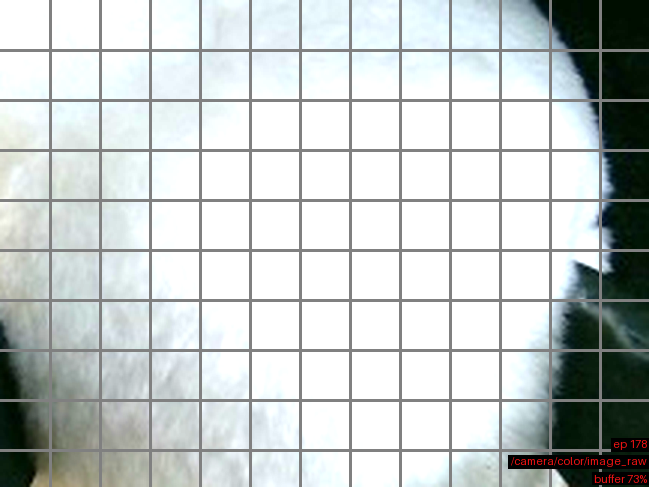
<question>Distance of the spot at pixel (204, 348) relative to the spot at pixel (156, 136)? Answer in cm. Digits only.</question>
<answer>2.8</answer>
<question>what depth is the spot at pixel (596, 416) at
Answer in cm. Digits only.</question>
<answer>7.9</answer>
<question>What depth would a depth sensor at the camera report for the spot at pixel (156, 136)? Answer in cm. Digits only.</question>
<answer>7.6</answer>
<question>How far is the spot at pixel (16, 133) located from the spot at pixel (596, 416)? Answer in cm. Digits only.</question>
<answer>7.9</answer>
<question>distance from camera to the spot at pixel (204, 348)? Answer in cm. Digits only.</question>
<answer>6.4</answer>
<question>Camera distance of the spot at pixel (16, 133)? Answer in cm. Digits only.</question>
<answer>8.2</answer>
